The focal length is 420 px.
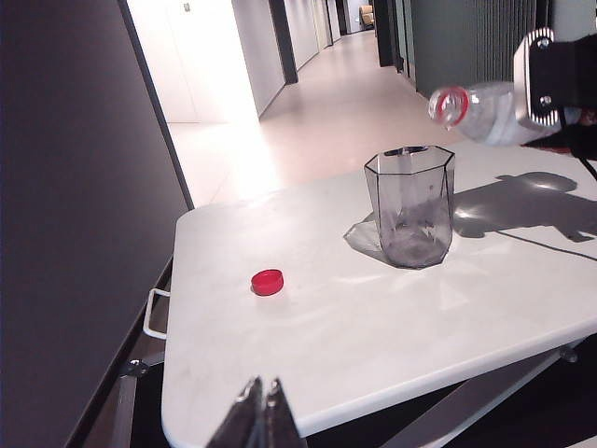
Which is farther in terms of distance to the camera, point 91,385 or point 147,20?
point 147,20

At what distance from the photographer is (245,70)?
4162 millimetres

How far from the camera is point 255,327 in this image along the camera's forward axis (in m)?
0.388

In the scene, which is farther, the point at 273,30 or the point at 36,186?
the point at 273,30

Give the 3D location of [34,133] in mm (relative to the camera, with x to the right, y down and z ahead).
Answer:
(-782, -264, 1220)

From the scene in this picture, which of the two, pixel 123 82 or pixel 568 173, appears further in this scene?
pixel 123 82

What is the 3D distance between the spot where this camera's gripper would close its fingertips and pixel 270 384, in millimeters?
241

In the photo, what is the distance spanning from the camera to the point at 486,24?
8.513ft

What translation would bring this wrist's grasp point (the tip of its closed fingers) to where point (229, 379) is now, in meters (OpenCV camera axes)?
(-0.051, 0.083, 0.238)

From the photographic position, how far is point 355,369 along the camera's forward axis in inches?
12.56

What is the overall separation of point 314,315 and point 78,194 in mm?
1289

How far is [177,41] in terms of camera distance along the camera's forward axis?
13.536 feet

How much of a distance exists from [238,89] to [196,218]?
3.878m

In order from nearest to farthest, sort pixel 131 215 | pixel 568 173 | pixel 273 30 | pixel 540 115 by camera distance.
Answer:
pixel 540 115, pixel 568 173, pixel 131 215, pixel 273 30

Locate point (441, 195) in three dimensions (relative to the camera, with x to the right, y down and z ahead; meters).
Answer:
(0.126, -0.027, 0.394)

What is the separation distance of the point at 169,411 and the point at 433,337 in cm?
20.8

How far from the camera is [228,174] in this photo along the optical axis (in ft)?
10.549

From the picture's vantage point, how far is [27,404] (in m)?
1.047

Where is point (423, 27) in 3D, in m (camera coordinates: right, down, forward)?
(1.098, -1.862, 4.011)

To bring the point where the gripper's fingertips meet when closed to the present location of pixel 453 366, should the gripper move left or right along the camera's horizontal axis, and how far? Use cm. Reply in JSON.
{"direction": "right", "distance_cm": 11.5}

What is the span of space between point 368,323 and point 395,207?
0.112 meters

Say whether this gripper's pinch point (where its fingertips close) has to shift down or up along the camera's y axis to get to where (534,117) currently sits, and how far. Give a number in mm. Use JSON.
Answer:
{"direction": "up", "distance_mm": 124}

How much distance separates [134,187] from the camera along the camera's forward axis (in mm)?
1851

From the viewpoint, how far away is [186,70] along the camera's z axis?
4253 mm

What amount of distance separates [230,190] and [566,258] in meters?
2.624

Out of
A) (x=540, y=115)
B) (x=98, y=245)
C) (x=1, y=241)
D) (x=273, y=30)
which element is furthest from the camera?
(x=273, y=30)

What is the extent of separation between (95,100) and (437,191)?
1.597 meters
